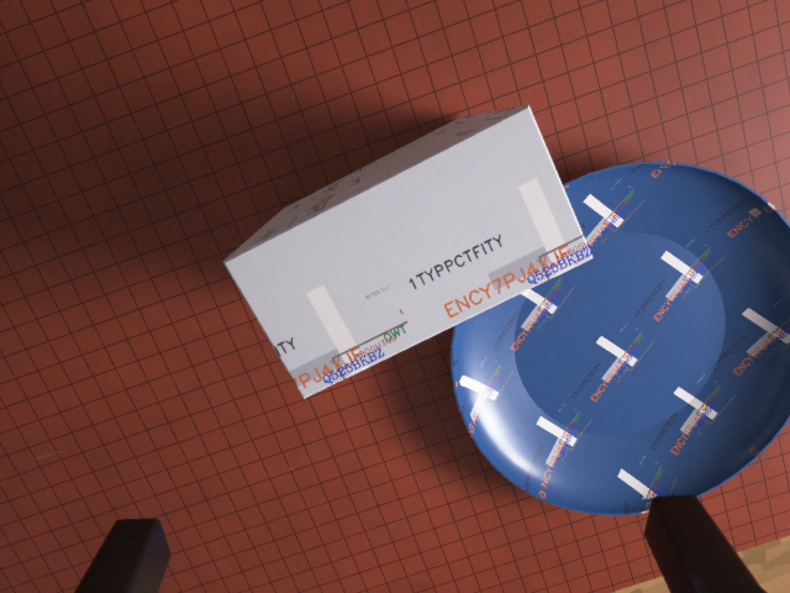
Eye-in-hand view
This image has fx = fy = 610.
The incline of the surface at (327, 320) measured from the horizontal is 0 deg.
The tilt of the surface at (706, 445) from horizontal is 26 deg.
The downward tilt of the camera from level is 75 deg.
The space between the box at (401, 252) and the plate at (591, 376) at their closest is 4 mm.
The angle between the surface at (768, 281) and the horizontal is 25 deg.
